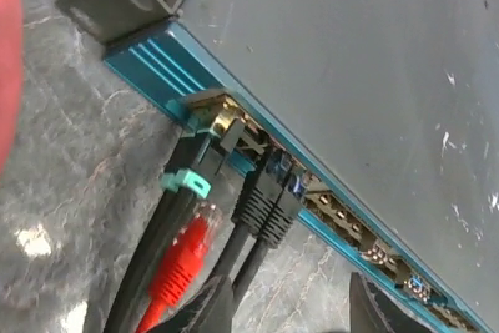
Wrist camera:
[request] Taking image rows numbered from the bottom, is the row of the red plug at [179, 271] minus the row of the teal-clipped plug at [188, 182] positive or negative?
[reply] negative
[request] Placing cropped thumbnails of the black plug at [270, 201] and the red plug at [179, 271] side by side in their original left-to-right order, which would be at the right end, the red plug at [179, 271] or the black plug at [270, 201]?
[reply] the black plug
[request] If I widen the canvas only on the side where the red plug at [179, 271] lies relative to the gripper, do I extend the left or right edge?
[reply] left
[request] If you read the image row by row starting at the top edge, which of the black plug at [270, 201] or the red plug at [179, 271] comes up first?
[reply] the black plug
